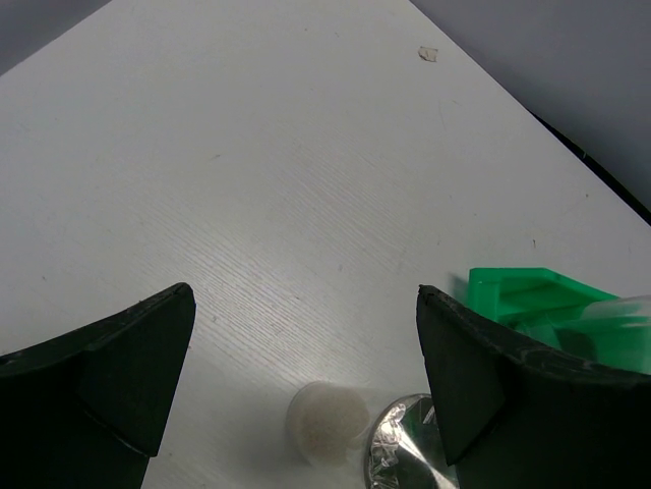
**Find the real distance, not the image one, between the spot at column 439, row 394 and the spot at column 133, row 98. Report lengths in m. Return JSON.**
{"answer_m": 0.357}

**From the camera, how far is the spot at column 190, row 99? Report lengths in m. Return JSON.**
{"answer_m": 0.373}

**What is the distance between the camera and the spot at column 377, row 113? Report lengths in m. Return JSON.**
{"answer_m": 0.446}

